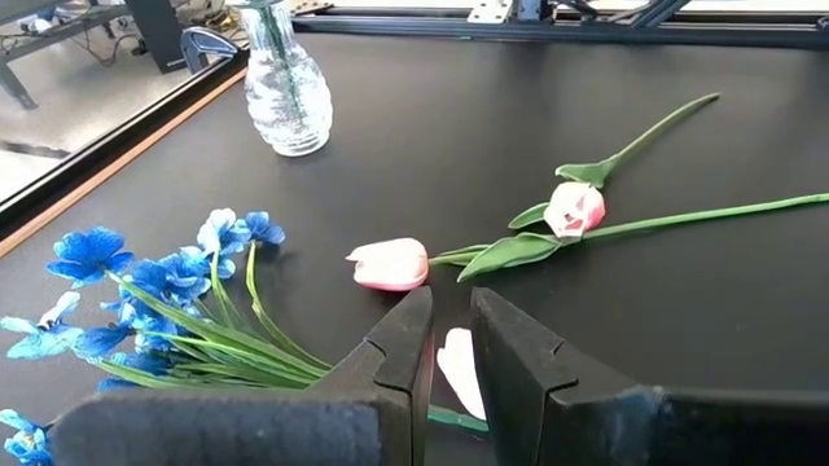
Is the pink tulip at (x=393, y=260) narrow enough to fit in a gripper that opens to 6.7 centimeters?
Answer: Yes
What is the camera-frame offset (left/right, up/down, forward/back) of the leaf at (x=513, y=251) relative to the pink tulip at (x=393, y=260)?
Answer: 7.4 centimeters right, 0.5 centimeters up and 0.9 centimeters forward
